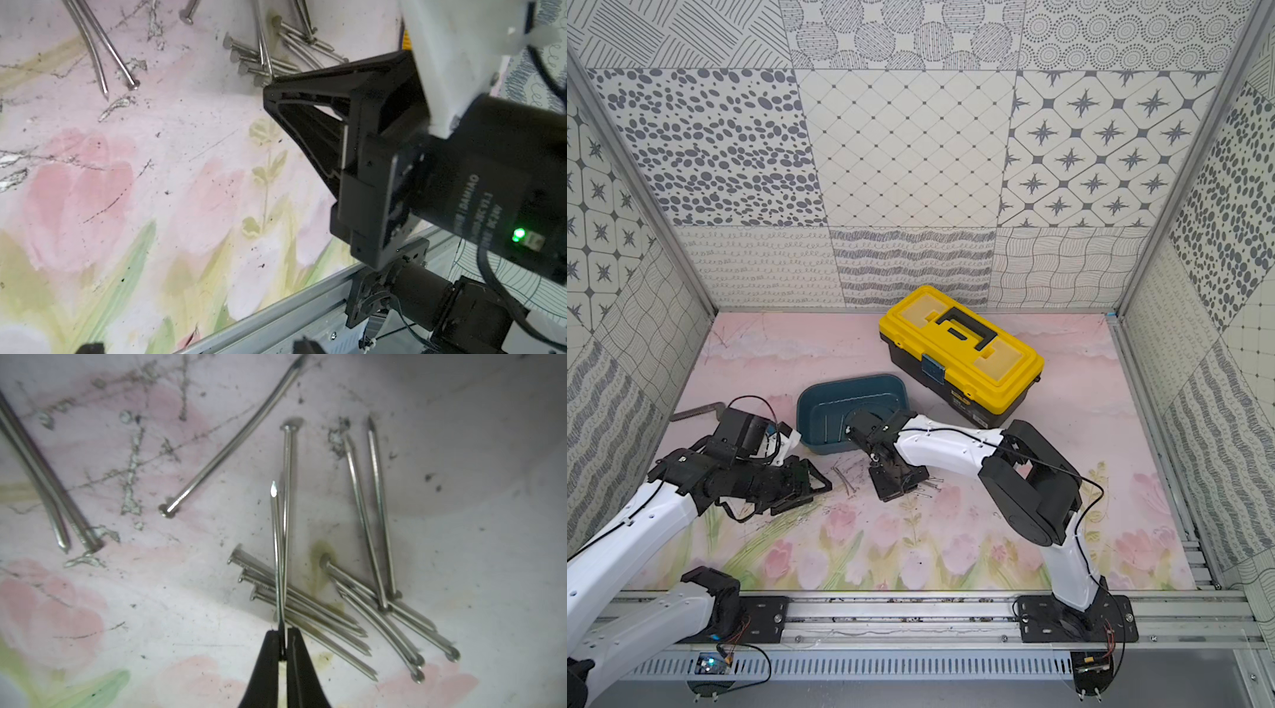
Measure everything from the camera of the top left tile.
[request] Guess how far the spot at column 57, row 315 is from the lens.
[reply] 0.187 m.
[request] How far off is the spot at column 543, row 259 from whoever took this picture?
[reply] 0.163 m.
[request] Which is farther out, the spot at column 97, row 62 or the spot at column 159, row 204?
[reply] The spot at column 159, row 204.
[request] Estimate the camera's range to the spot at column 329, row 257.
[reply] 0.415 m.
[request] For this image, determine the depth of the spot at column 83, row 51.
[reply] 0.152 m.
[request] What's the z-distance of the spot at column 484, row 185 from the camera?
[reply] 0.166 m.
